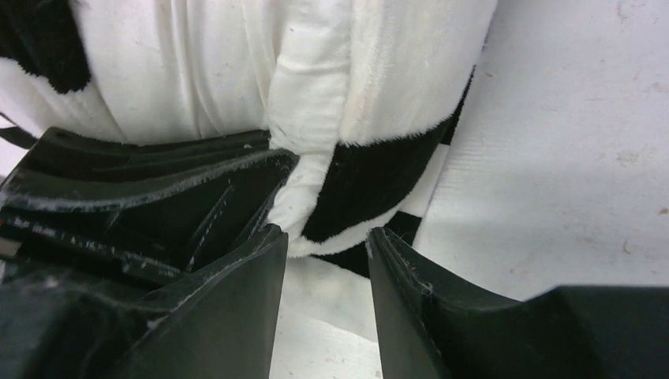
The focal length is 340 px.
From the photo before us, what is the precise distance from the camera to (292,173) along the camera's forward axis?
17.6 centimetres

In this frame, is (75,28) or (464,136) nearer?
(75,28)

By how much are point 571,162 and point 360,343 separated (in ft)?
0.653

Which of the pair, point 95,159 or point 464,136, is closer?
point 95,159

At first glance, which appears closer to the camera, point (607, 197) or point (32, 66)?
point (32, 66)

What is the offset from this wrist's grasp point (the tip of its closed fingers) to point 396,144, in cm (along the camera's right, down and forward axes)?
(3.3, -3.9, 1.1)

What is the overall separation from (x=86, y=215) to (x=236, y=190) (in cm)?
6.1

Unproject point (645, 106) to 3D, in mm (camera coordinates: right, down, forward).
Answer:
(187, -49, 201)

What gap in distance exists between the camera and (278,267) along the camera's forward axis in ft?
0.458

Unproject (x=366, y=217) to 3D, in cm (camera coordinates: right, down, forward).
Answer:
(1.9, 1.6, 19.4)

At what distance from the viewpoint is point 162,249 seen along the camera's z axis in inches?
6.11

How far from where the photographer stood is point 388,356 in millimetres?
104

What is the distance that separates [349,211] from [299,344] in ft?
0.540

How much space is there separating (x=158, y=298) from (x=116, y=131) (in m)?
0.142

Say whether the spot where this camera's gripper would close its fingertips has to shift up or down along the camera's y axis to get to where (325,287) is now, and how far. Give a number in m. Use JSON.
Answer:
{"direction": "down", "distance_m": 0.062}

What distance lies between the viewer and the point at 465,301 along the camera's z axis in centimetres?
6.7

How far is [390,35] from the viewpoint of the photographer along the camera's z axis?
121mm

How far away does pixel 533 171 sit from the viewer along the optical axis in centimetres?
22.3

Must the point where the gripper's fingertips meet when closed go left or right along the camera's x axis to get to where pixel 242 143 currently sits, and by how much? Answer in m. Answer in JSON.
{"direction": "left", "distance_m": 0.045}

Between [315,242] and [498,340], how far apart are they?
0.156m

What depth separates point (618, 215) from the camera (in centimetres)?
20.8

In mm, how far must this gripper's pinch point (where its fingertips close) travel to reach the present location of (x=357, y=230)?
56

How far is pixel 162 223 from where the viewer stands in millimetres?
151

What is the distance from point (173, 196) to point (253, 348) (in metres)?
0.086

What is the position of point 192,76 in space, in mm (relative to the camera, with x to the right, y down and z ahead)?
(-66, -53, 159)
